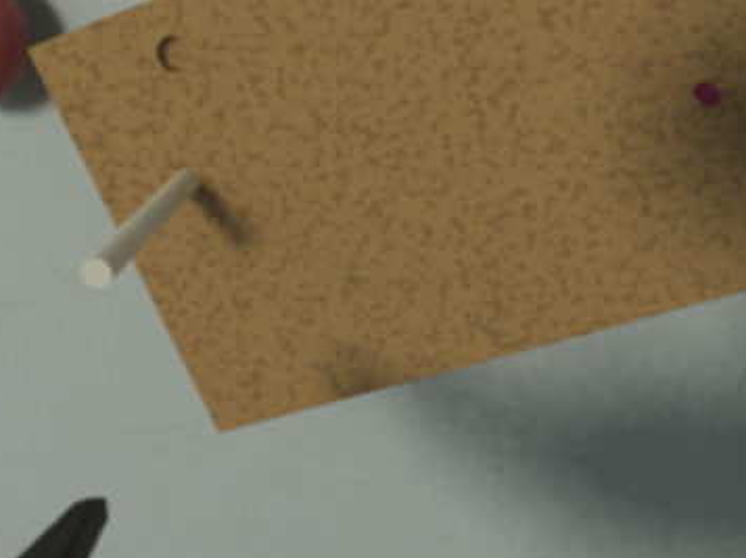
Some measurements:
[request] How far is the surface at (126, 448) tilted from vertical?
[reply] 90°
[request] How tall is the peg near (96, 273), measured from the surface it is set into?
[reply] 2 inches
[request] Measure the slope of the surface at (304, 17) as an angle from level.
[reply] 0°
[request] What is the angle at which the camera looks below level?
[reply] 65°
